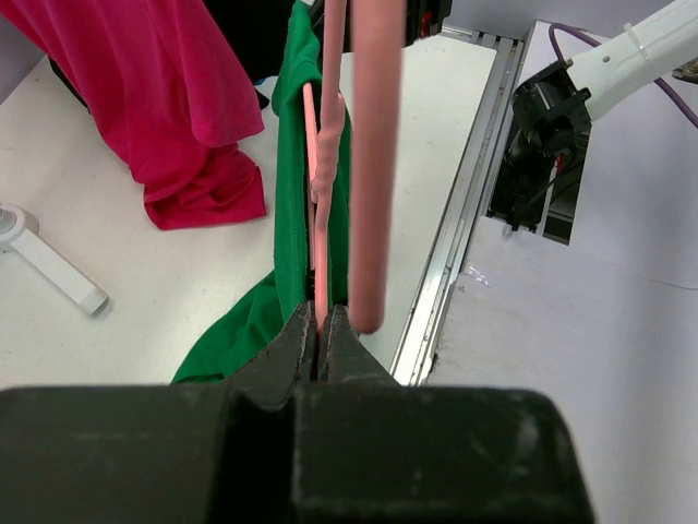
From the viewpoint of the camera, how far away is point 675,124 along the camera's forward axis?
64.1 cm

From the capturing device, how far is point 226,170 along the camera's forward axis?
1.845ft

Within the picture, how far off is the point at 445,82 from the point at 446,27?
0.465 feet

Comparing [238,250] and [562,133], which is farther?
[238,250]

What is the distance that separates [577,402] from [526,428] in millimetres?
547

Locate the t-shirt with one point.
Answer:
(289, 197)

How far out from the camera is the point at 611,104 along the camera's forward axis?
47.8cm

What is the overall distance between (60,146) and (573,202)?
29.53 inches

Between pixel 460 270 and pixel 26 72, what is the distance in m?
0.751

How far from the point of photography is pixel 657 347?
517 mm

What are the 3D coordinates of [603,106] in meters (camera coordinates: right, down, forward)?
(0.295, -0.179, 0.476)

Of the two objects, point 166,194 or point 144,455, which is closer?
point 144,455

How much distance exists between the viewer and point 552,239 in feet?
1.878

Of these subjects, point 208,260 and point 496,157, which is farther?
point 496,157

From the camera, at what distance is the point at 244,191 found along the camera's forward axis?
23.03 inches

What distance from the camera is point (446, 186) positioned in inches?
23.74

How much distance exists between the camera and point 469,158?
62.1 centimetres

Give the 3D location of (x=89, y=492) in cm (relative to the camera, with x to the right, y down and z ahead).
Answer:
(-1.8, 1.6, 3.0)
